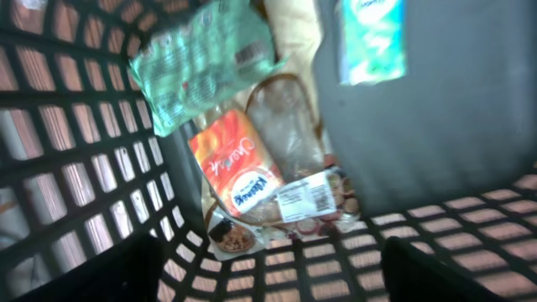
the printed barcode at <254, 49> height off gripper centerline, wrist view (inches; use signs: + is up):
2.0
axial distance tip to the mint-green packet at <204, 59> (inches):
6.2
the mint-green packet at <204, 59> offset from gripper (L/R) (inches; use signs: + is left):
2.0
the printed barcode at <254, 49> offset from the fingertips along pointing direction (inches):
5.9
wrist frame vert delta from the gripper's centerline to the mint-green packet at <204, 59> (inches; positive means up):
1.7
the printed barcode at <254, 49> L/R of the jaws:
left
